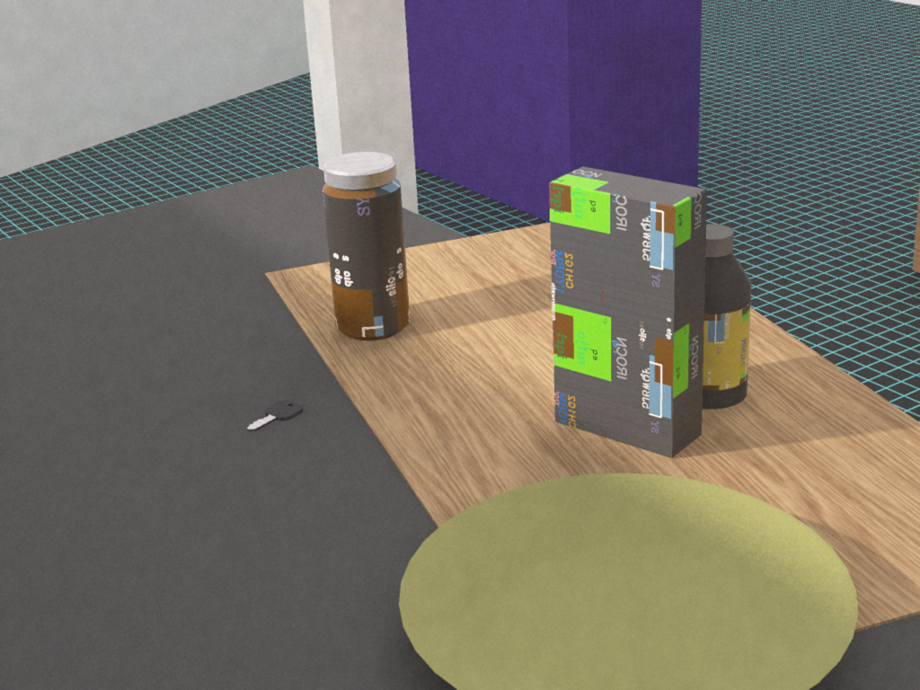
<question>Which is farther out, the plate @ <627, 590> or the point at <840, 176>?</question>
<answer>The point at <840, 176></answer>
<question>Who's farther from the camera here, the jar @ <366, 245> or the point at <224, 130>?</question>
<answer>The point at <224, 130></answer>
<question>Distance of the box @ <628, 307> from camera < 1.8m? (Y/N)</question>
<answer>Y</answer>
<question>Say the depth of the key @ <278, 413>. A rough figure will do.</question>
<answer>1.04m</answer>
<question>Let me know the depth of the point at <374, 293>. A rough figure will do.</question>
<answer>1.13m</answer>
